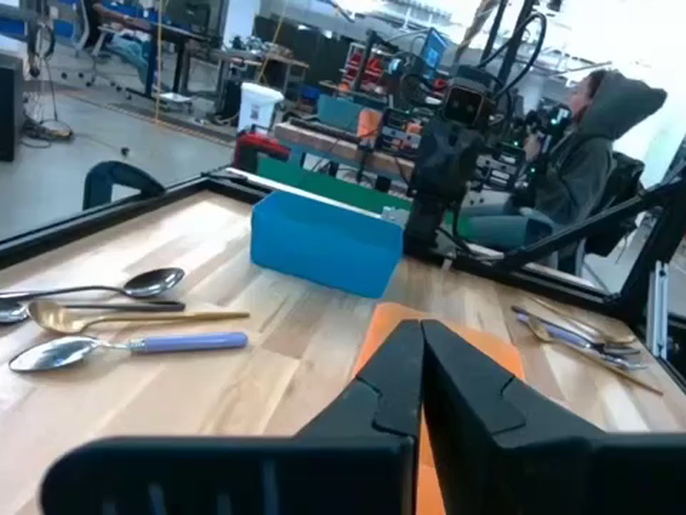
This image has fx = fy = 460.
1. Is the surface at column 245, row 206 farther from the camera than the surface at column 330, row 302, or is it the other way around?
the surface at column 245, row 206
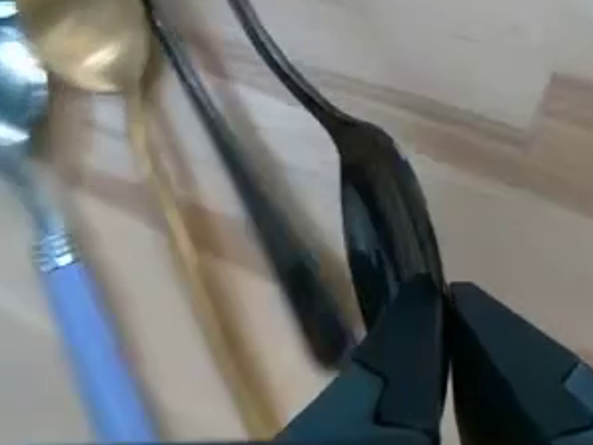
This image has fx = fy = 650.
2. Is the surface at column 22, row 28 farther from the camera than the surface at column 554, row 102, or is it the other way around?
the surface at column 22, row 28
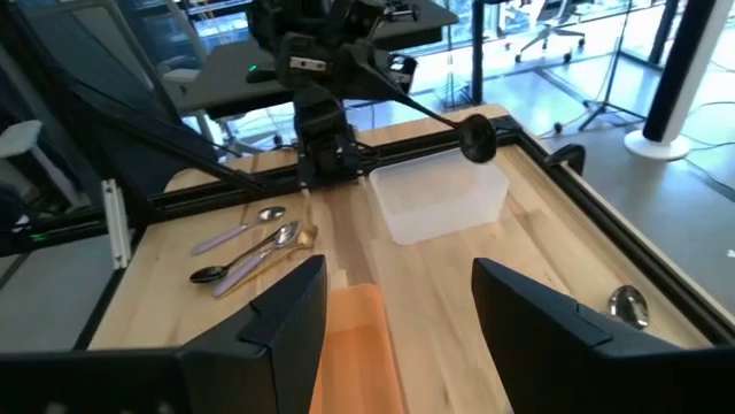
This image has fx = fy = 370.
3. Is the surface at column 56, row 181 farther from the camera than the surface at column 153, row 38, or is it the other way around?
the surface at column 153, row 38
